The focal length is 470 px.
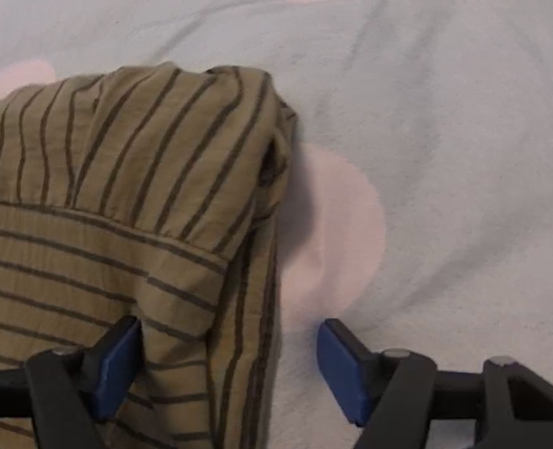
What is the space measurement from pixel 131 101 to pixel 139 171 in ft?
0.081

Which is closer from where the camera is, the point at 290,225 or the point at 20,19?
the point at 290,225

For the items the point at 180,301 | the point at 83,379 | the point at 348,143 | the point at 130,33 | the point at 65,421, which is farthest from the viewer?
the point at 130,33

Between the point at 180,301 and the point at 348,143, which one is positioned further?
the point at 348,143

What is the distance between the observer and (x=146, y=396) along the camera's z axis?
13.3 centimetres

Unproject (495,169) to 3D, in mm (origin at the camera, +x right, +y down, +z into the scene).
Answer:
(77, -19, 154)

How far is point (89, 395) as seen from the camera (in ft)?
0.281

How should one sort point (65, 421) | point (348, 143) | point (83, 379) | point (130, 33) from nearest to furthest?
point (65, 421), point (83, 379), point (348, 143), point (130, 33)

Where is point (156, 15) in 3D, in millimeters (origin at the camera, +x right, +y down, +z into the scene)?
(-58, -104, 216)

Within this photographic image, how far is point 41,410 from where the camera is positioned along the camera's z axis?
67mm

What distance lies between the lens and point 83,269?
14.3cm

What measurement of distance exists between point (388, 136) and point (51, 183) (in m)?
0.119

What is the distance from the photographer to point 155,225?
5.56 inches

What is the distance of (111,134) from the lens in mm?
146

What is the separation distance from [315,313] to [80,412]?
3.62 inches

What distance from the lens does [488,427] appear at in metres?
0.066

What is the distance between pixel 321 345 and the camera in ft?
0.421

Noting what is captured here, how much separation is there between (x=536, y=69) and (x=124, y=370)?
18.0 centimetres

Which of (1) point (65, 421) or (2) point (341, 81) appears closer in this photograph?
(1) point (65, 421)

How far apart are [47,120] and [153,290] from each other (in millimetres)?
73

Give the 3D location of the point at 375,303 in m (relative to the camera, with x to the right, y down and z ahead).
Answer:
(0.031, 0.024, 0.147)

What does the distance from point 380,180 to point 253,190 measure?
47 millimetres

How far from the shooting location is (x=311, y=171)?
168mm
